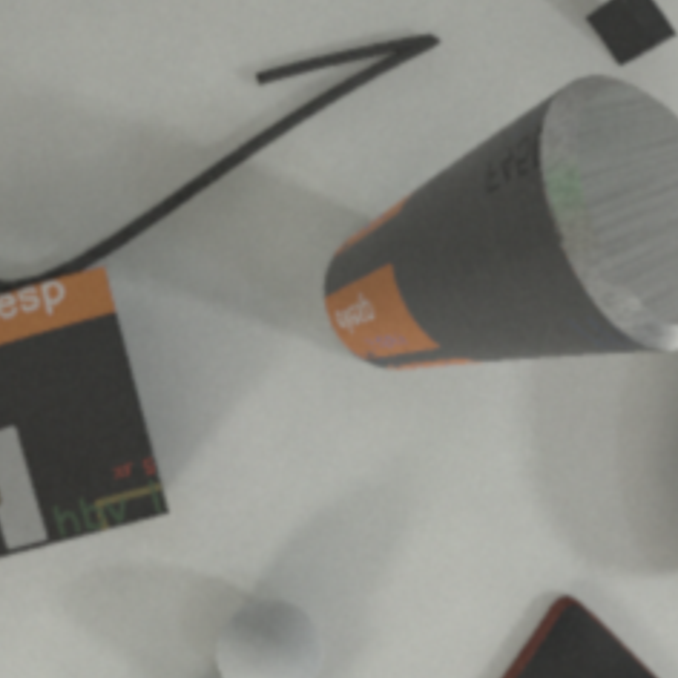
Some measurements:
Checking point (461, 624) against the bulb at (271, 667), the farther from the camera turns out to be point (461, 624).
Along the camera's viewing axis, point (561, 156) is 3.8 inches out.
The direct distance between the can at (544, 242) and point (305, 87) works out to 6.2 inches.
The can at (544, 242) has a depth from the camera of 4.0 inches.
